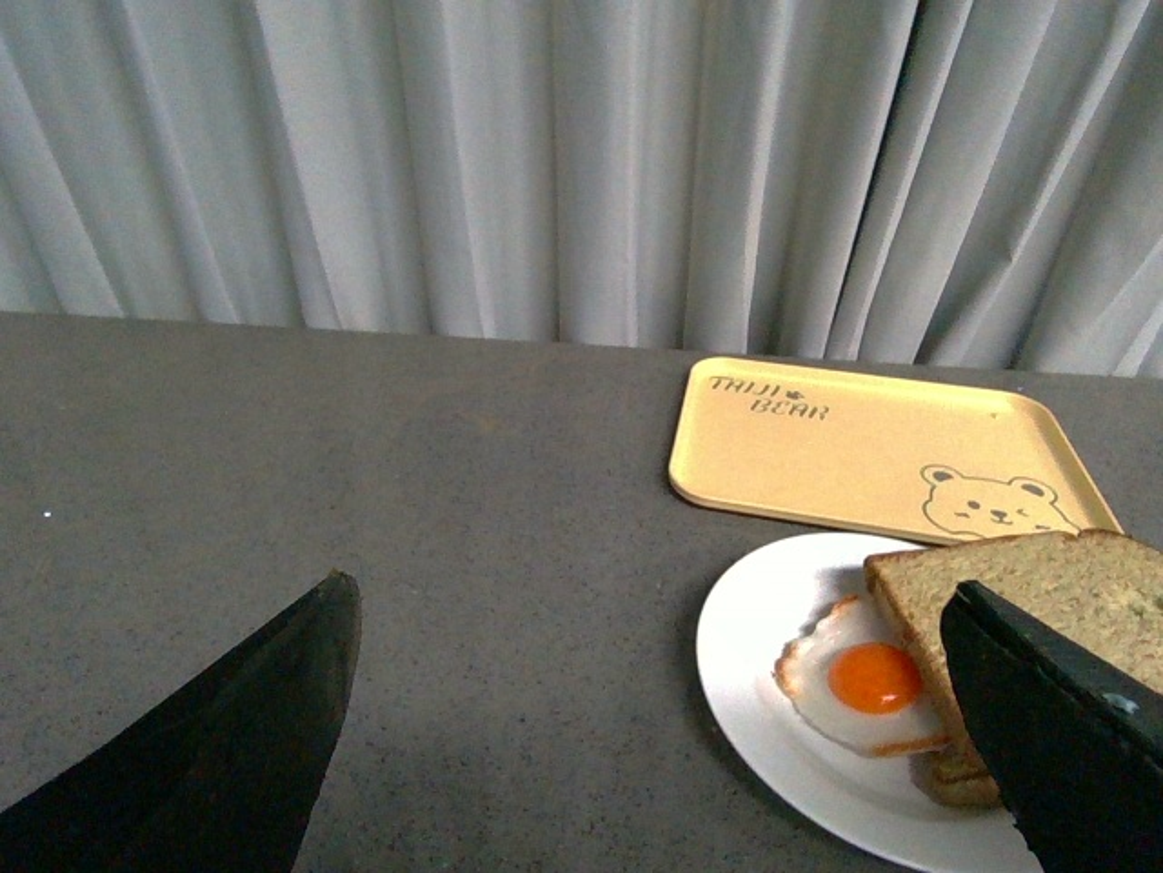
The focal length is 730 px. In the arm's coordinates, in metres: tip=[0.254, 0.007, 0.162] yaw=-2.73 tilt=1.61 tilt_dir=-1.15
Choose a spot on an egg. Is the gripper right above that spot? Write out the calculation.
Egg: pixel (845, 673)
Where the gripper would land: below the image
Offset right in the image ≈ 0.131 m
Offset up in the image ≈ 0.190 m
Image right, in the arm's axes = (cos(yaw), sin(yaw)) = (cos(-2.73), sin(-2.73)) = (-0.916, -0.400)
Image up, in the arm's axes = (-sin(yaw), cos(yaw)) = (0.400, -0.916)
Move = offset right · image right + offset up · image up = 0.131 · (-0.916, -0.400) + 0.190 · (0.400, -0.916) = (-0.044, -0.226) m
New position = tip + move = (0.254, 0.007) + (-0.044, -0.226) = (0.210, -0.219) m
Length of the move = √((-0.044)² + (-0.226)²) = 0.230 m
Lined up (within 0.02 m)? 0.230 ≥ 0.02, so no
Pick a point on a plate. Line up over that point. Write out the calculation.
Plate: pixel (773, 595)
Where the gripper would land: below the image
Offset right in the image ≈ 0.108 m
Offset up in the image ≈ 0.250 m
Image right, in the arm's axes = (cos(yaw), sin(yaw)) = (cos(-2.73), sin(-2.73)) = (-0.916, -0.400)
Image up, in the arm's axes = (-sin(yaw), cos(yaw)) = (0.400, -0.916)
Move = offset right · image right + offset up · image up = 0.108 · (-0.916, -0.400) + 0.250 · (0.400, -0.916) = (0.001, -0.272) m
New position = tip + move = (0.254, 0.007) + (0.001, -0.272) = (0.255, -0.265) m
Length of the move = √(0.001² + (-0.272)²) = 0.272 m
Lined up before the move (within 0.02 m)? 0.272 ≥ 0.02, so no
